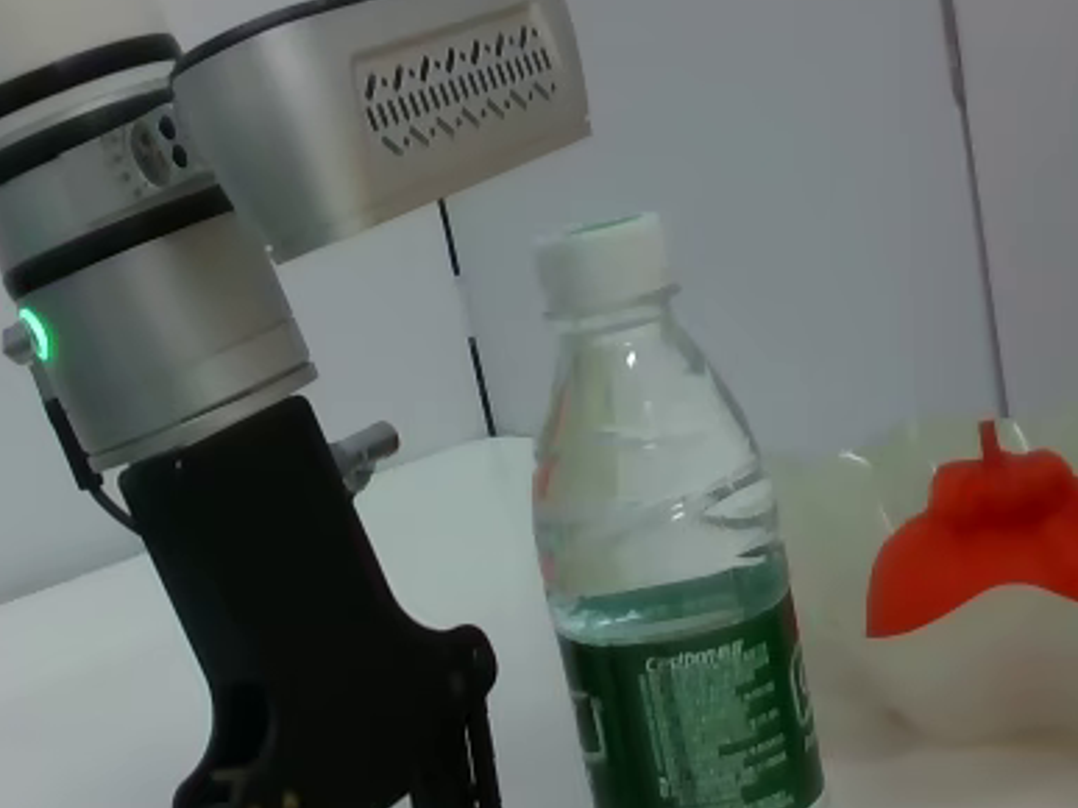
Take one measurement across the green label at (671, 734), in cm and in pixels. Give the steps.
Actual size ~ 5.6 cm
Edges: (586, 751), (808, 709)
Apparent size = sqrt((808 - 586)**2 + (751 - 709)**2) = 226 px
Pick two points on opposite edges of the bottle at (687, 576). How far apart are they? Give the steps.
Actual size ~ 5.9 cm
Edges: (548, 603), (784, 558)
Apparent size = sqrt((784 - 548)**2 + (603 - 558)**2) = 240 px
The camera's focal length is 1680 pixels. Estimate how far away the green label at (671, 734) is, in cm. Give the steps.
Depth = focal length * actual size / apparent size = 1680 * 5.6 / 226 = 41.6 cm
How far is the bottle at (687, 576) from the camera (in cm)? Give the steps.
Depth = focal length * actual size / apparent size = 1680 * 5.9 / 240 = 41.3 cm
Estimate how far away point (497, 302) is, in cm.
102.7
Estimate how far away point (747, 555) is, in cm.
40.6
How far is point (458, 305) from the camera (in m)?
1.05
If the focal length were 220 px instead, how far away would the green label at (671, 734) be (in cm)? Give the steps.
Depth = focal length * actual size / apparent size = 220 * 5.6 / 226 = 5.5 cm
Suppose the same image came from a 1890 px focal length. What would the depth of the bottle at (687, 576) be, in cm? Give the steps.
Depth = focal length * actual size / apparent size = 1890 * 5.9 / 240 = 46.5 cm
